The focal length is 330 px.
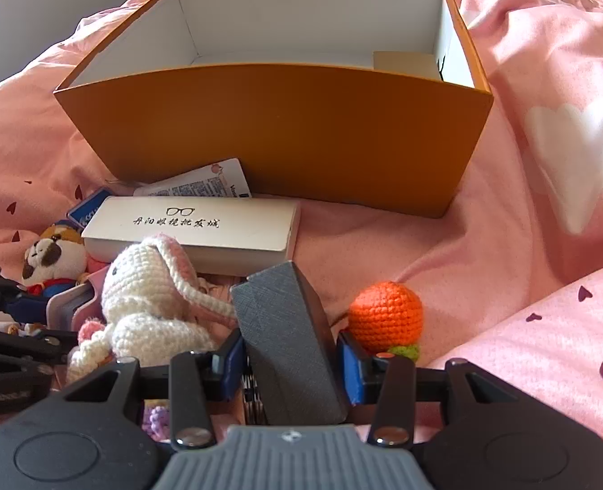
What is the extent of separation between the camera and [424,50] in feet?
1.028

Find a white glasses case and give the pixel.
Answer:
[191,227]

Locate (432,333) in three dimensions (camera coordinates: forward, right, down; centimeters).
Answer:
(18.3, 7.8, 5.2)

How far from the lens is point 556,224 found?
200 millimetres

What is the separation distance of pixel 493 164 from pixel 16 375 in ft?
1.044

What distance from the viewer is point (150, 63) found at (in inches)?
11.80

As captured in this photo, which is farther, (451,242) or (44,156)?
(44,156)

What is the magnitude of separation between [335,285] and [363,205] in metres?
0.068

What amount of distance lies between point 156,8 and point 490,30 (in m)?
0.381

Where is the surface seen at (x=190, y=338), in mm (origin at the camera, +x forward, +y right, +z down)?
(144, -51, 43)

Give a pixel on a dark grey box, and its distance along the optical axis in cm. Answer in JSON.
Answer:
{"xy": [286, 330], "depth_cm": 12.9}

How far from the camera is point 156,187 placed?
0.854 ft

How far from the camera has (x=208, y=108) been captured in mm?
192

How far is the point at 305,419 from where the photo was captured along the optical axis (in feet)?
0.375

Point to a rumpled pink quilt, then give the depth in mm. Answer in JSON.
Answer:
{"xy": [546, 227], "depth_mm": 210}

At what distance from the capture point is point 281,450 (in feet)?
0.167

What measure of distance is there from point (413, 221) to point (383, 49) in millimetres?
228

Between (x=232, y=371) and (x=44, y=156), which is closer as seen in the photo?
(x=232, y=371)

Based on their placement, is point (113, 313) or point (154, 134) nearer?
point (113, 313)

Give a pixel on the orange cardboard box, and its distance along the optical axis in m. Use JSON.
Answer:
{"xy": [281, 137], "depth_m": 0.203}

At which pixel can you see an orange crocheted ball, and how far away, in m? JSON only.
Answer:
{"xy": [385, 316], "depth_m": 0.164}

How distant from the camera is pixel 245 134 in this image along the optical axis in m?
0.206
